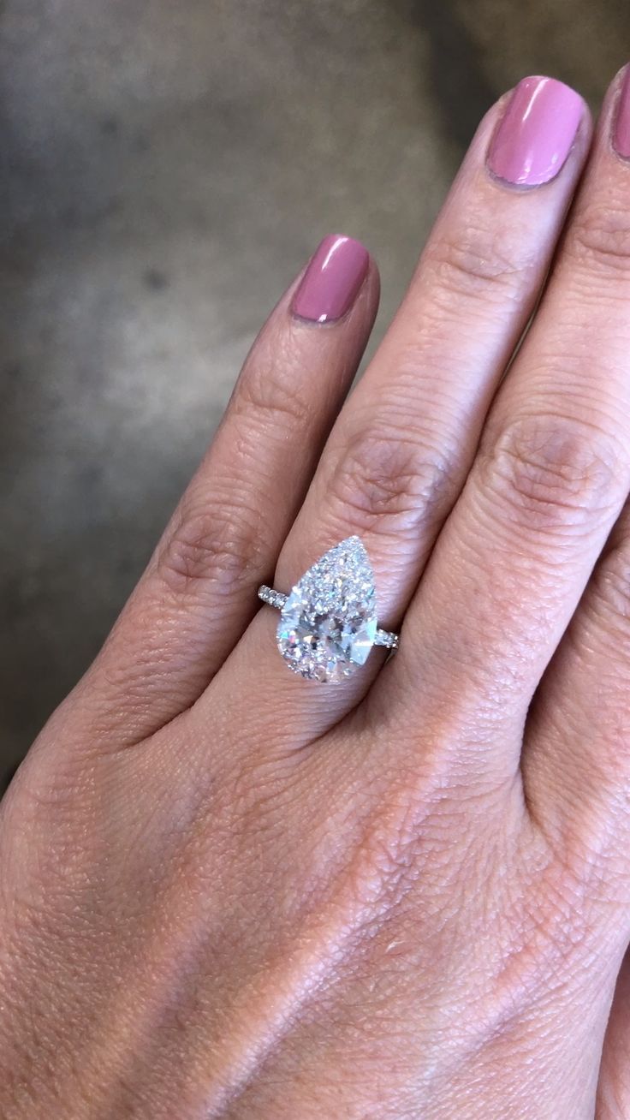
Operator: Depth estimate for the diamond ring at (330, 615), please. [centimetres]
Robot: 13.4 centimetres
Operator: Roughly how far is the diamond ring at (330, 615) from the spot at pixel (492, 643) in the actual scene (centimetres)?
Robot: 1.8 centimetres
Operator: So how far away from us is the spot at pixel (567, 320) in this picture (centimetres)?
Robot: 13.7 centimetres
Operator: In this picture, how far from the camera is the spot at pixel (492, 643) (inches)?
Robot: 5.2 inches
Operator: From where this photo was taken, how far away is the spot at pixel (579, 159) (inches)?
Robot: 5.5 inches
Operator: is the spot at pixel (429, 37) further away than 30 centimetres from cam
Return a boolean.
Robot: false
